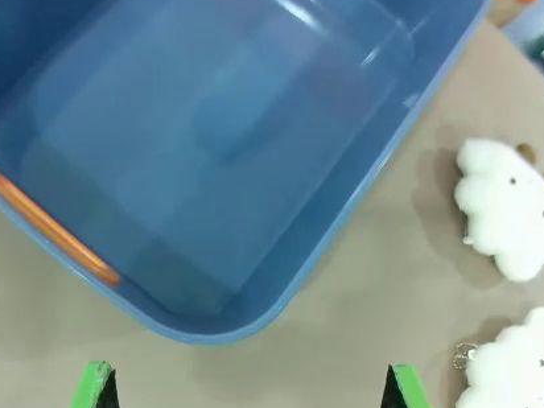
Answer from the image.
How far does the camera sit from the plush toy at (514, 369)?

25.8 cm

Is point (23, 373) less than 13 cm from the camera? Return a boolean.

false

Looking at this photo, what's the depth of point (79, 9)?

26.5 cm

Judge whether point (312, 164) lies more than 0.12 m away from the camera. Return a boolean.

true

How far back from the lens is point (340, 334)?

28.0 cm

